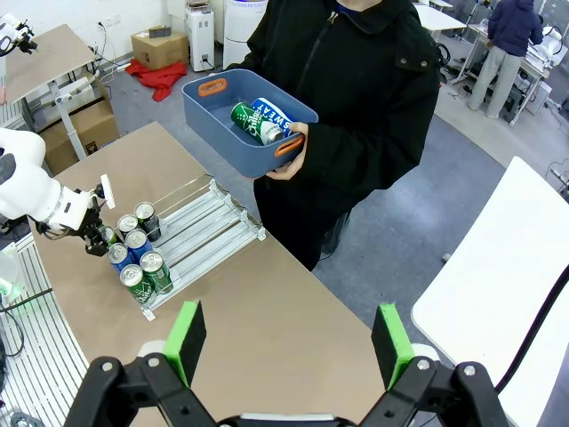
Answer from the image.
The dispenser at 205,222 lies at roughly 0.9 m from the camera.
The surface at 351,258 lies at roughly 1.9 m from the camera.
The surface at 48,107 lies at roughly 1.9 m from the camera.
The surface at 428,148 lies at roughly 2.6 m from the camera.
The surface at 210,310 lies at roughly 0.7 m from the camera.
